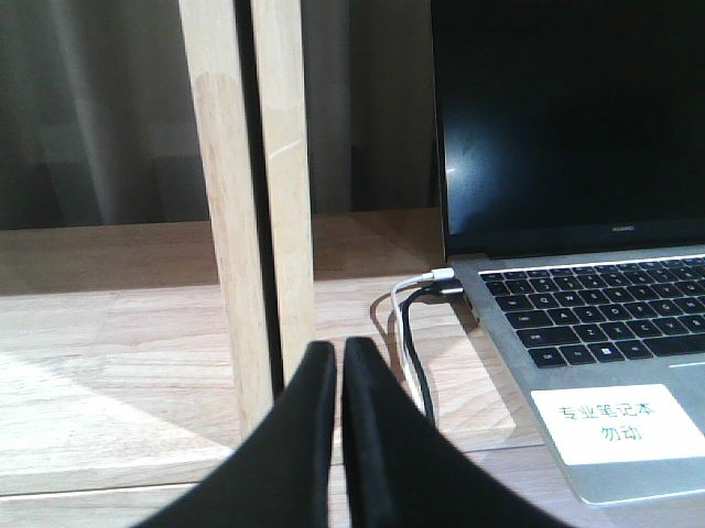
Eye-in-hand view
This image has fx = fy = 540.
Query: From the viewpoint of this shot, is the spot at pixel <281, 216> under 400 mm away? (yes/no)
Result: yes
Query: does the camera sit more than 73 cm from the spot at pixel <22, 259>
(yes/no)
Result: no
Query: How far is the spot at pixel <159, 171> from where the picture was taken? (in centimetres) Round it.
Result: 63
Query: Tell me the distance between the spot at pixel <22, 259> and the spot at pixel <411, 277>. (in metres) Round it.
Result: 0.34
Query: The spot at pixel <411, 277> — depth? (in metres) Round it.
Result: 0.45
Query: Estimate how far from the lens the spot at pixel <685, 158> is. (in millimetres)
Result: 461
